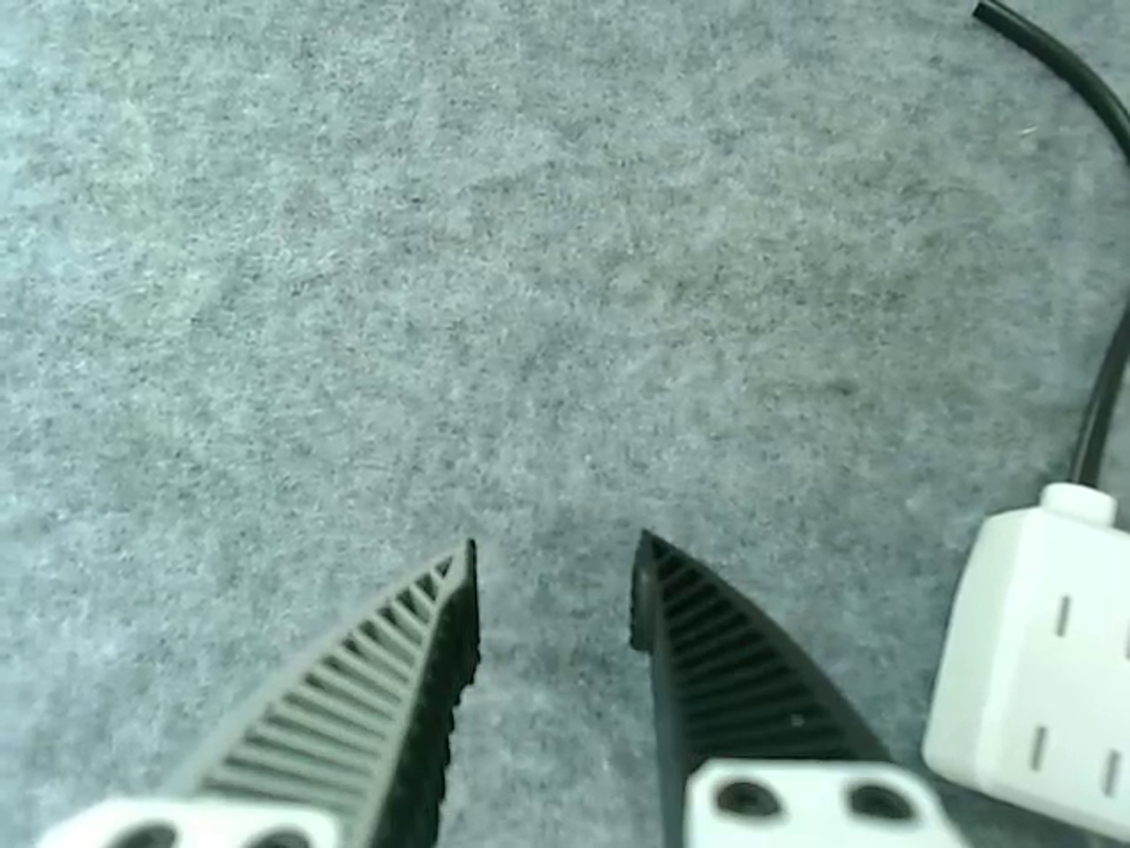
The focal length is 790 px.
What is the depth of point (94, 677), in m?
0.155
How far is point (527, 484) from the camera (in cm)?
16.0
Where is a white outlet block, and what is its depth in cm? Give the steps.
Pixel: (1040, 679)
Endpoints: (1025, 509), (1025, 808)
Size in the image = 808 - 509 = 299 px
Physical size ≈ 4.8 cm
Distance from the camera = focal length · physical size / size in the image = 790 · 4.8 / 299 = 12.7 cm
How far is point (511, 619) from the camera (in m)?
0.154
